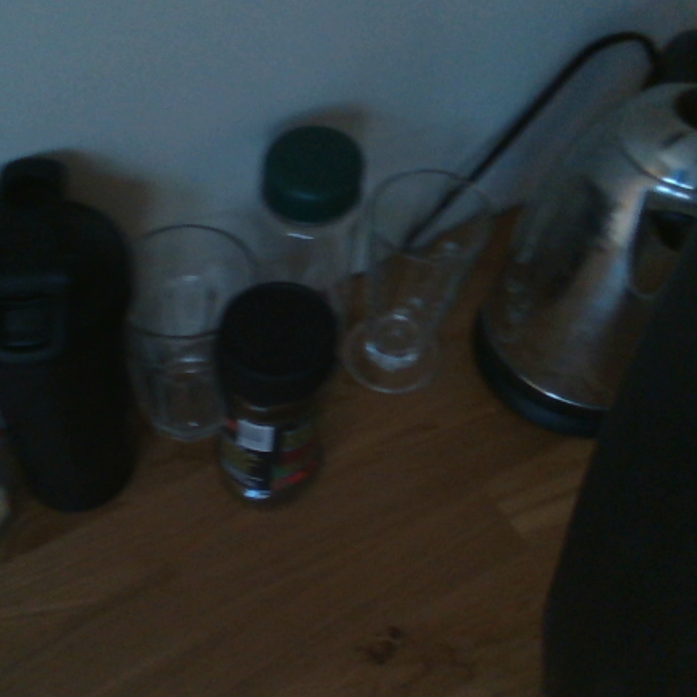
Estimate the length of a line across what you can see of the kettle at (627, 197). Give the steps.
Actual size ≈ 23.5 cm
Edge pixels: (514, 407), (690, 82)
Size in the image = √((690 - 514)² + (407 - 82)²) = 370 px
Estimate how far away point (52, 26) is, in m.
0.472
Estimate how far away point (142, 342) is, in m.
0.568
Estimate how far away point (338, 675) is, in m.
0.569
